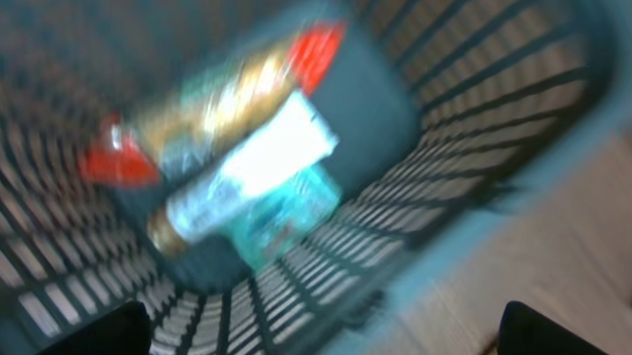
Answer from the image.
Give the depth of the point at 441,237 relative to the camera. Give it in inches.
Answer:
8.4 in
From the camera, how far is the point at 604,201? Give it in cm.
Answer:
55.4 cm
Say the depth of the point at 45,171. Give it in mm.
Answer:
311 mm
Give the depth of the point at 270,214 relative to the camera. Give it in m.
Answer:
0.413 m
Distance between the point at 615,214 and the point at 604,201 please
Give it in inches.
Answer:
1.0 in
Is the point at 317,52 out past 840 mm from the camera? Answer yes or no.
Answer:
no
